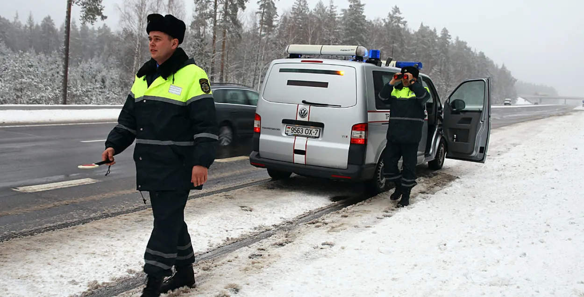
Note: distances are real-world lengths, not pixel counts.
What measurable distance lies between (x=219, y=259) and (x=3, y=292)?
164 cm

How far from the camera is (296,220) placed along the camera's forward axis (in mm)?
5508

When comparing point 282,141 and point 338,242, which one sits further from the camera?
point 282,141

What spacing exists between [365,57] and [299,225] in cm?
297

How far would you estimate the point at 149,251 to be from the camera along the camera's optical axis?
3160 millimetres

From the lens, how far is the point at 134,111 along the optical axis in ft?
10.7

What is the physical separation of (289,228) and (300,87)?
2.26 meters

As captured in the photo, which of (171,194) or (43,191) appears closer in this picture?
(171,194)

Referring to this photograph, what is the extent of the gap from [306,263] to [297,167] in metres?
2.68

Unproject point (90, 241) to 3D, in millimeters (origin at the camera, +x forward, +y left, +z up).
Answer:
(4395, 1941, -891)

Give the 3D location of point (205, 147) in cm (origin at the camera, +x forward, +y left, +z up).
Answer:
(302, 57, 1)

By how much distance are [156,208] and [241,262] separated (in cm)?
115

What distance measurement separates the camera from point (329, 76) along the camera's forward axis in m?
6.42

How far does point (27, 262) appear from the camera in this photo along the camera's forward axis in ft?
12.5

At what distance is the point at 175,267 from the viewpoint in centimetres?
341

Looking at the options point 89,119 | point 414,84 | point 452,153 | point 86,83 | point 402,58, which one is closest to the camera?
point 414,84

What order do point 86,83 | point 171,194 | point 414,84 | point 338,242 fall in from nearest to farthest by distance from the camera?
point 171,194
point 338,242
point 414,84
point 86,83

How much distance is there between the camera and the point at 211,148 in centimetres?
306

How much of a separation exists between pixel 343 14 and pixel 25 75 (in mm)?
40977

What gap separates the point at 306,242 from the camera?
4590 millimetres

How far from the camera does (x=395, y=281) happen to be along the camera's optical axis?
3662 millimetres

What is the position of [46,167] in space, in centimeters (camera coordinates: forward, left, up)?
(791, 425, -33)
